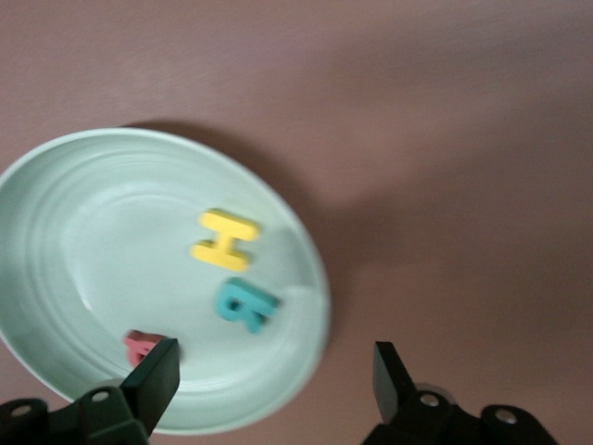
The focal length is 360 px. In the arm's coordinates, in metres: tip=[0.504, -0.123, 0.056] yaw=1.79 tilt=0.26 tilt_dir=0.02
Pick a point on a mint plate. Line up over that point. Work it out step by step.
Mint plate: at (56, 241)
Spot straight below the gripper: (286, 298)
Offset right in the image ≈ -0.139 m
Offset up in the image ≈ 0.035 m
Image right, in the arm's axes = (cos(yaw), sin(yaw)) = (cos(1.79), sin(1.79)) = (-0.217, 0.976)
Image up, in the arm's axes = (-sin(yaw), cos(yaw)) = (-0.976, -0.217)
Move = offset right · image right + offset up · image up = -0.139 · (-0.217, 0.976) + 0.035 · (-0.976, -0.217) = (-0.004, -0.143) m
New position = tip + move = (0.504, -0.123) + (-0.004, -0.143) = (0.500, -0.266) m
Length of the move = √((-0.004)² + (-0.143)²) = 0.143 m
Lined up already (within 0.02 m)? 0.143 ≥ 0.02, so no
